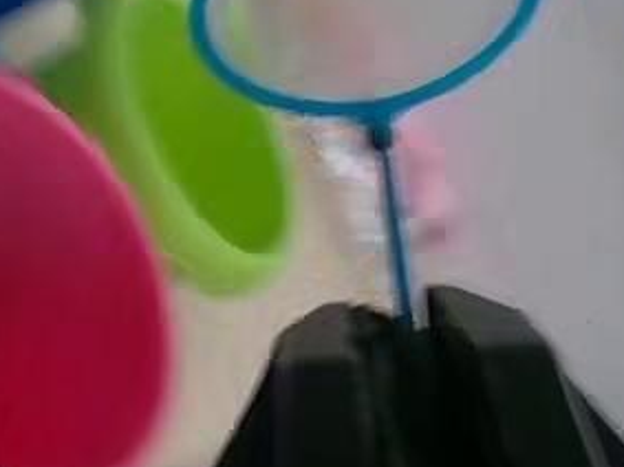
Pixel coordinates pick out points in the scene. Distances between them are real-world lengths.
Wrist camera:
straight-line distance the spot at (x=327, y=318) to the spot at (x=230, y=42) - 11.1 cm
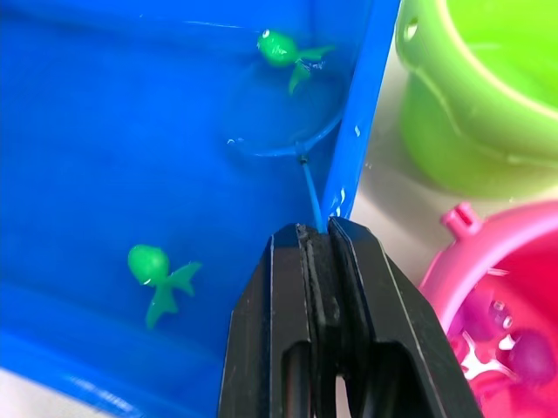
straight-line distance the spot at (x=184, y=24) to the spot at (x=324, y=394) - 23.2 cm
